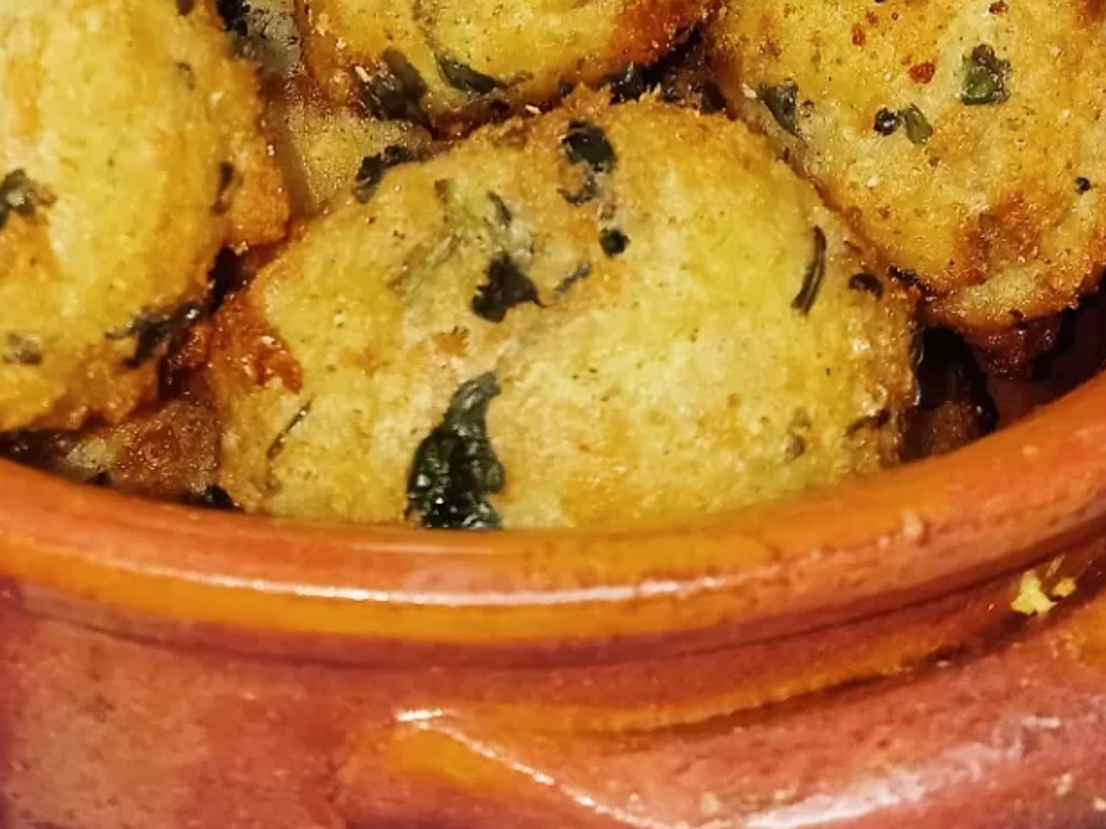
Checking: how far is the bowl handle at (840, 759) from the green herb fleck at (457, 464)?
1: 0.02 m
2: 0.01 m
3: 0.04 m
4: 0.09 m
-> 3
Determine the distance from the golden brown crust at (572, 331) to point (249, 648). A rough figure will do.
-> 0.04 m
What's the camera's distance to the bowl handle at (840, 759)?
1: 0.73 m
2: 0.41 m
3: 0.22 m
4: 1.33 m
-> 3
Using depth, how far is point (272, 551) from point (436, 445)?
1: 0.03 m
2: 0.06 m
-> 1
